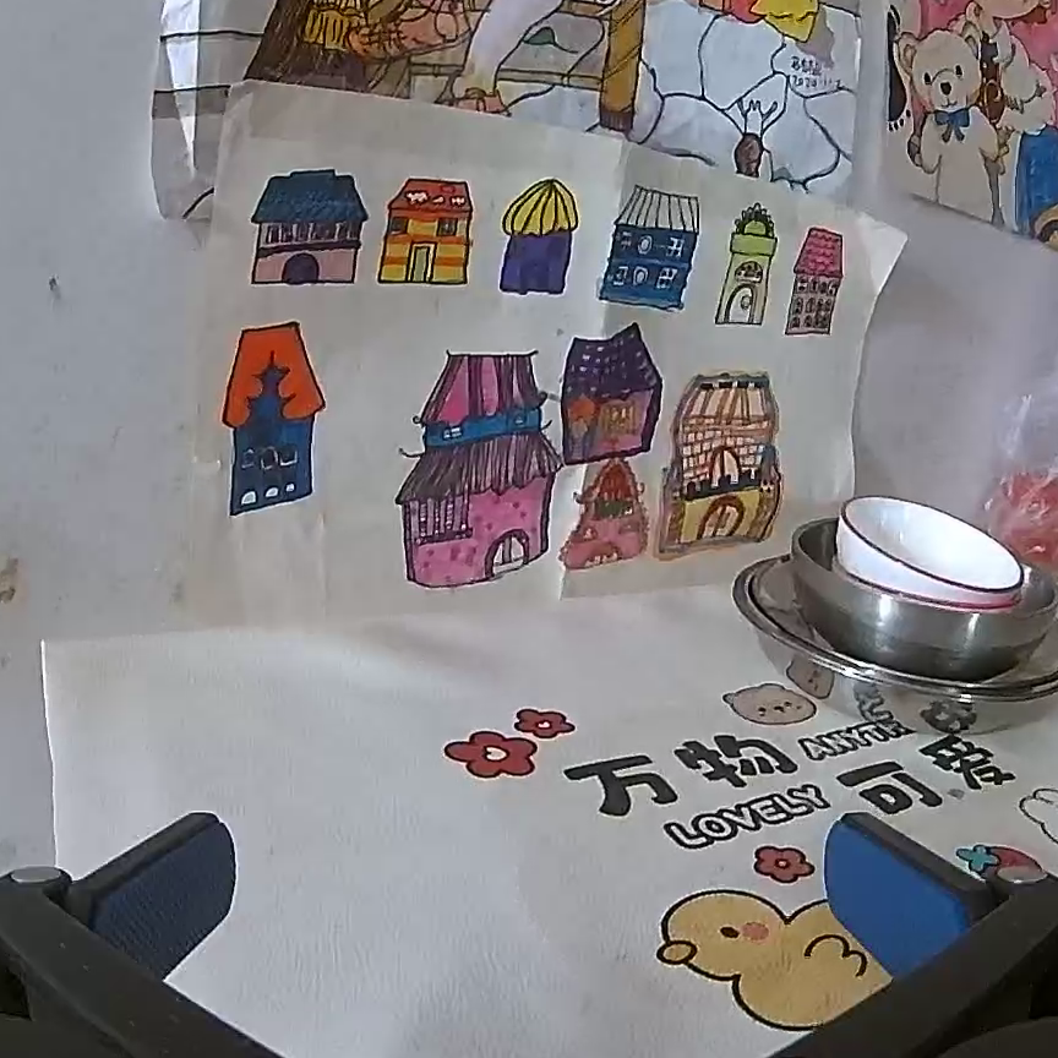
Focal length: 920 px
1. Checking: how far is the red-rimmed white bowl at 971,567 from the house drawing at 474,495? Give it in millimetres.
about 231mm
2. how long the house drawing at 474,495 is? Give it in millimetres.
about 110mm
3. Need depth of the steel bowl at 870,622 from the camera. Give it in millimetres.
about 354mm
